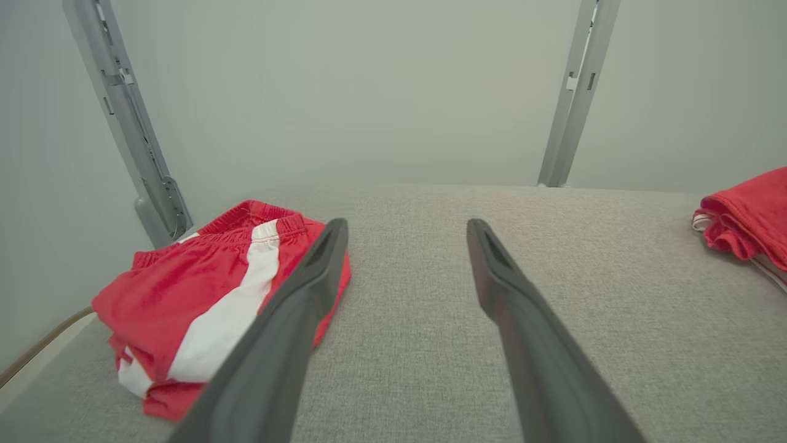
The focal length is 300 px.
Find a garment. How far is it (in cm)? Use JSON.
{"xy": [179, 306], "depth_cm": 19.2}
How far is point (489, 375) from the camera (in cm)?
19.6
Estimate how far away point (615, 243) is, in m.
0.31
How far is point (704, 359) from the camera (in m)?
0.20
